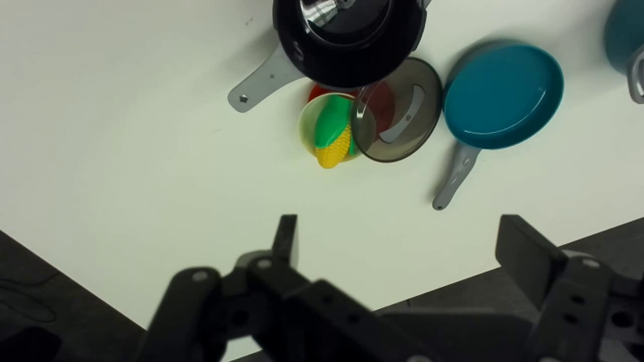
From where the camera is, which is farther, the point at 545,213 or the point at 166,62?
the point at 545,213

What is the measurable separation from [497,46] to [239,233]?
0.40m

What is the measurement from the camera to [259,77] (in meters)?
0.32

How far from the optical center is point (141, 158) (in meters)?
0.46

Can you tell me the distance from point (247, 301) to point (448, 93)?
1.083 feet

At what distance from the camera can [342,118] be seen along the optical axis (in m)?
0.37

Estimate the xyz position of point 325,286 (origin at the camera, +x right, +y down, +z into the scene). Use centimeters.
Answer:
(0.1, 2.8, 9.7)

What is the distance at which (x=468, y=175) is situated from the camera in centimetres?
43.2

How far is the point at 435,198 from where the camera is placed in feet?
1.52

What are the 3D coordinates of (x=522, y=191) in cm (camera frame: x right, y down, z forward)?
(25.8, 1.2, 47.7)

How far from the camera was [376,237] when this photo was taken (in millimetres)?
533

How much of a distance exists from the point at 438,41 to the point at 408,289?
393 mm

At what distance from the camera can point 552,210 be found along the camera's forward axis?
1.621 ft

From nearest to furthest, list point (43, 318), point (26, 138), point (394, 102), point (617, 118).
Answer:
point (394, 102) < point (617, 118) < point (26, 138) < point (43, 318)

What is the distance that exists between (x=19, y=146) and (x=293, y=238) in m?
0.49

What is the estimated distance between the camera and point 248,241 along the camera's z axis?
0.54 meters

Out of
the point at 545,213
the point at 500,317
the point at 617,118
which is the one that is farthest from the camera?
the point at 545,213

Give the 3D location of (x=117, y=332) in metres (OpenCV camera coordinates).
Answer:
(-1.211, 0.883, 2.177)

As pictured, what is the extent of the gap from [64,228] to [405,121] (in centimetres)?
50.4

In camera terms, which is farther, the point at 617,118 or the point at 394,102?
the point at 617,118

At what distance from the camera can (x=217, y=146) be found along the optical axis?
0.45 meters

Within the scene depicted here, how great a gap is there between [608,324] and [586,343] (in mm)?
48

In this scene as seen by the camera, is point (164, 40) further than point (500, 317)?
Yes
